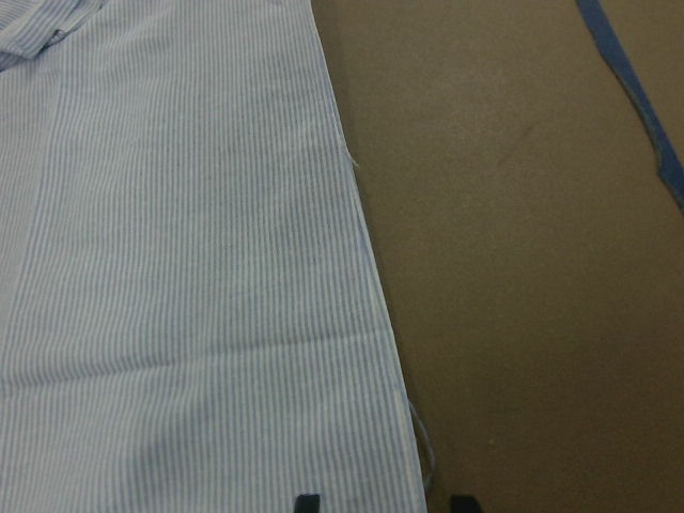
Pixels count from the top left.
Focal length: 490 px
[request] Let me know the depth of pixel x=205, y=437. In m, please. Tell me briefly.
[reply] I'd estimate 0.178 m.
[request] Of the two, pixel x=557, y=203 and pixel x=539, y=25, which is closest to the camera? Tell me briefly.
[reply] Pretty sure it's pixel x=557, y=203.
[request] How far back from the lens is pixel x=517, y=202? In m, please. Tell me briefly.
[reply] Depth: 0.195 m.
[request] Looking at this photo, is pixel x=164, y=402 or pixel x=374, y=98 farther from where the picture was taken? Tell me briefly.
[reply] It's pixel x=374, y=98.
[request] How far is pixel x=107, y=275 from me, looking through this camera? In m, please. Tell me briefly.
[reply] About 0.217 m.
